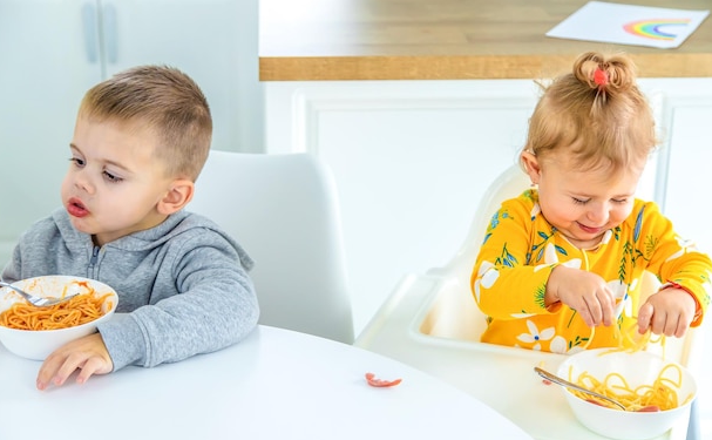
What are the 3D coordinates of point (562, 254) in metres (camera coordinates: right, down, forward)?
(0.31, 0.05, 1.54)

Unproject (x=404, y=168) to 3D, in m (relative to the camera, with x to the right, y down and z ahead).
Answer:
(0.11, -0.12, 2.30)

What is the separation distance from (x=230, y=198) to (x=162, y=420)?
0.69 metres

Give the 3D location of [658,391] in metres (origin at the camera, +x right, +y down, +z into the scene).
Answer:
(0.38, 0.22, 1.28)

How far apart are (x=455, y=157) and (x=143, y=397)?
1.37m

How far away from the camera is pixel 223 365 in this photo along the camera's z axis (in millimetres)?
1113

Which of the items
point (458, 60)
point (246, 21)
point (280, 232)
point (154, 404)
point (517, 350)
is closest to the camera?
point (154, 404)

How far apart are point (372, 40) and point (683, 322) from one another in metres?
1.11

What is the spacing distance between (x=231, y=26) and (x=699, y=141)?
1.16 metres

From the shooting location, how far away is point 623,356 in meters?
1.32

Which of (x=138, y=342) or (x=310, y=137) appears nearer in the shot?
(x=138, y=342)

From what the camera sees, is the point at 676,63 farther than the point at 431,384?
Yes

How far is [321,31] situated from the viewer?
228cm

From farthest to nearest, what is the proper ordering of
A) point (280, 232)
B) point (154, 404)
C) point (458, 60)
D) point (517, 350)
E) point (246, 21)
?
1. point (246, 21)
2. point (458, 60)
3. point (280, 232)
4. point (517, 350)
5. point (154, 404)

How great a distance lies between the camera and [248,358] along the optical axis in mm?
1133

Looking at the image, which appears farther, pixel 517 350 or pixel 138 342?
pixel 517 350

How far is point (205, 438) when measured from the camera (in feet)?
3.17

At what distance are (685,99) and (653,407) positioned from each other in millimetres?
1158

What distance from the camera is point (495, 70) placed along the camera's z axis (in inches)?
84.5

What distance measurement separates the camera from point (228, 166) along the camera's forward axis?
1.65m

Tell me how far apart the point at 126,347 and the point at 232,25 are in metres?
1.61

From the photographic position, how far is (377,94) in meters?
2.19

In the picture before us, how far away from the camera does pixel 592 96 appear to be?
1.43m
